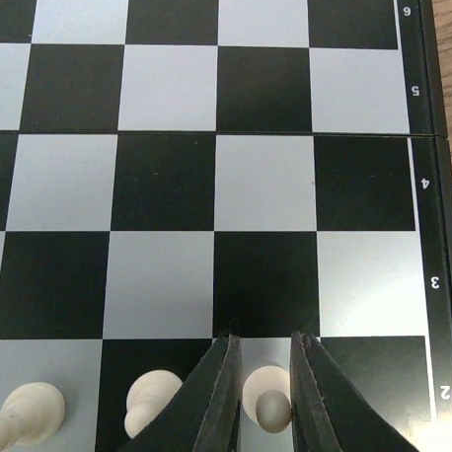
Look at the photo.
How long is a straight line from the fingertips to the cream-white pawn at [152, 392]?
(A) 2 cm
(B) 3 cm
(B) 3 cm
How much reach is still needed along the approach axis to get level with the board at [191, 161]?
(A) 3 cm
(B) 8 cm
(C) 2 cm
(D) 5 cm
(D) 5 cm
Is the board sitting left or right of the fingertips?
(A) right
(B) left
(B) left
